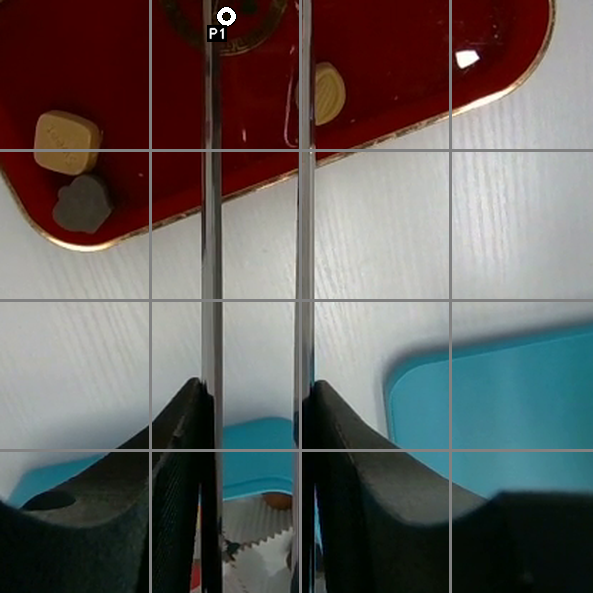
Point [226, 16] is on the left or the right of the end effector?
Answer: left
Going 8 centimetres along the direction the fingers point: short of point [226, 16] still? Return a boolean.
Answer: true
